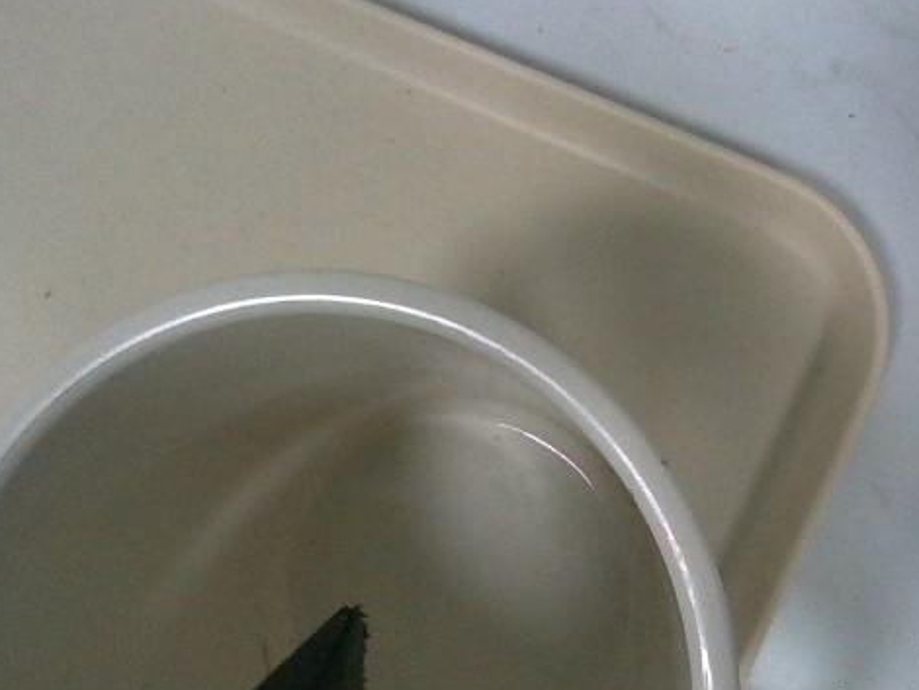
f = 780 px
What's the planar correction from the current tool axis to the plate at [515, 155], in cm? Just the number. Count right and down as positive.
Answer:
(-1.7, -3.7)
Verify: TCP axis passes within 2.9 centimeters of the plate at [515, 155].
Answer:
no
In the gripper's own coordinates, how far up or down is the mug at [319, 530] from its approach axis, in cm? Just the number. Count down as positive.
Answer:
3.2
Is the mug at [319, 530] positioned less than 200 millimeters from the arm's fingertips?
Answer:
yes
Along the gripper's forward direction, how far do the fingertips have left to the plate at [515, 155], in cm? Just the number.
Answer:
11.3
